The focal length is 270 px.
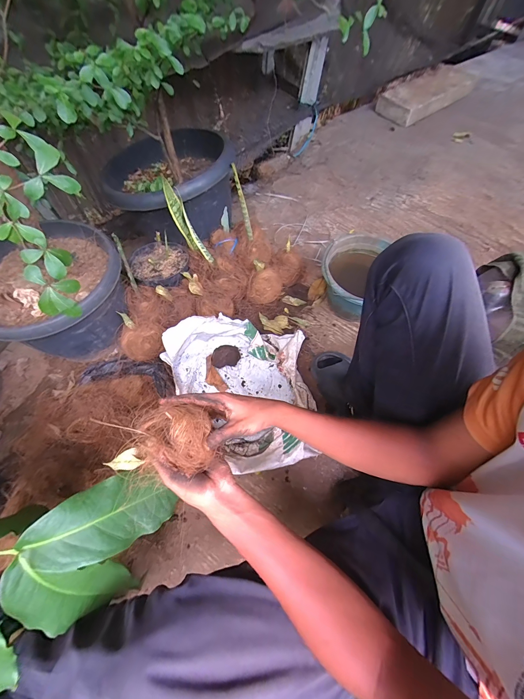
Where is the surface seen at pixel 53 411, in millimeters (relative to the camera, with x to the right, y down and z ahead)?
(-529, 157, 681)

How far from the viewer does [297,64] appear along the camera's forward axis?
110.6 centimetres

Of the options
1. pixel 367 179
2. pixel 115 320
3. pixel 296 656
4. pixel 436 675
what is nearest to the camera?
pixel 436 675

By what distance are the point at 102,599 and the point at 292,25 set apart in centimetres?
161.5

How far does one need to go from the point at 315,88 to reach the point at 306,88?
3.7 centimetres

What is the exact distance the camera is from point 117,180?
0.817m

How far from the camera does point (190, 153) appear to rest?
868mm

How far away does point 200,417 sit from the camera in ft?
1.140

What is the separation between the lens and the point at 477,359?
1.172ft

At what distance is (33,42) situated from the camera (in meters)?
0.663

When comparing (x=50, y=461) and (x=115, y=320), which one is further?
(x=115, y=320)

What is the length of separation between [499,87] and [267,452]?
2257 millimetres

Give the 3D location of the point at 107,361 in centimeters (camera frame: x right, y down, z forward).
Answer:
(-43.4, 3.4, 75.3)

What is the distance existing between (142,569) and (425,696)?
0.556 m

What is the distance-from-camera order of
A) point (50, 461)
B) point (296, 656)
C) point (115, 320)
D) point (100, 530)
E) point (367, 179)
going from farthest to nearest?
point (367, 179)
point (115, 320)
point (50, 461)
point (100, 530)
point (296, 656)

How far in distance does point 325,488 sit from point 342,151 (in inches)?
51.45

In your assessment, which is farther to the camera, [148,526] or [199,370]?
[199,370]

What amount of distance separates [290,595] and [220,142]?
1.046 metres

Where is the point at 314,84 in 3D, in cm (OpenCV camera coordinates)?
(21.8, -109.4, 110.9)

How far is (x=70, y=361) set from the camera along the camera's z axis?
761 mm

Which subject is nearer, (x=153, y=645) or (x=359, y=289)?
(x=153, y=645)

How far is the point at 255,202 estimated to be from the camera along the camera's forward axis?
1103 mm

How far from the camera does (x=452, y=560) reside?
290mm
